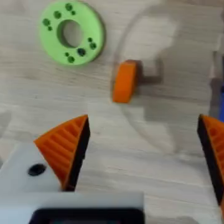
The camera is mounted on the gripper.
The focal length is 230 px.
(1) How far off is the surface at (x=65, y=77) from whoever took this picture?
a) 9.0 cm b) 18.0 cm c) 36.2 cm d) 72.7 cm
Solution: c) 36.2 cm
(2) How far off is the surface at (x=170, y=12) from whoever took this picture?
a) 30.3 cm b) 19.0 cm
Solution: a) 30.3 cm
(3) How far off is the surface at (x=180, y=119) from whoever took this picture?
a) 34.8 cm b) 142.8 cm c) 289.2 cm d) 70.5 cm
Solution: a) 34.8 cm
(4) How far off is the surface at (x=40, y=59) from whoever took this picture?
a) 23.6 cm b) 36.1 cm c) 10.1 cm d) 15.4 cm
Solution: b) 36.1 cm
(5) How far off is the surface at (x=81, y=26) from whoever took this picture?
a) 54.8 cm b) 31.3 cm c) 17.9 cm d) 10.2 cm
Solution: b) 31.3 cm
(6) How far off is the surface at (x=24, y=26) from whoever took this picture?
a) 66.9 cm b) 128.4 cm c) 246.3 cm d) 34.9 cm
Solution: d) 34.9 cm
